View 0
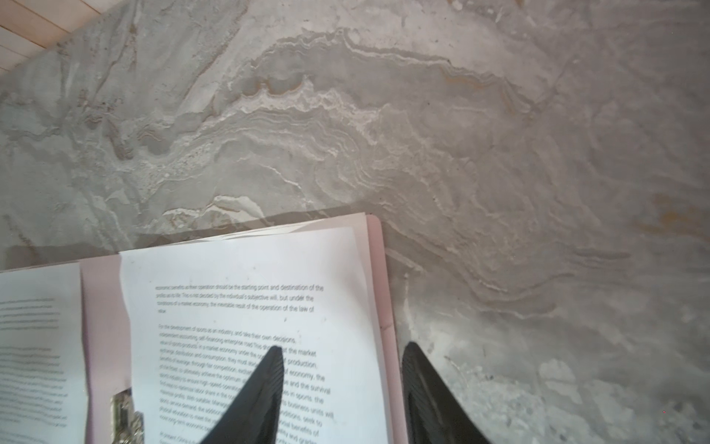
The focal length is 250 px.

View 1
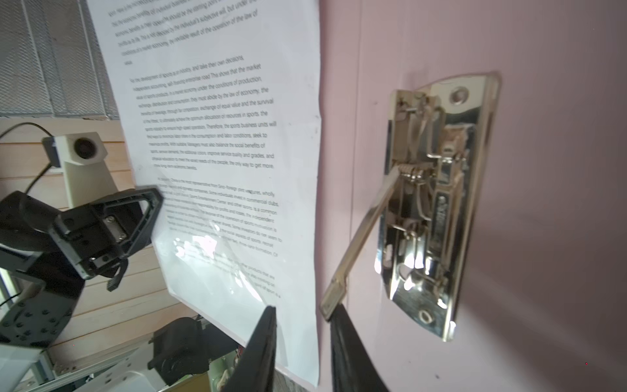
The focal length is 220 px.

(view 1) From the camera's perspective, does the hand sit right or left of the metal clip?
left
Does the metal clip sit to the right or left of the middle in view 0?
left
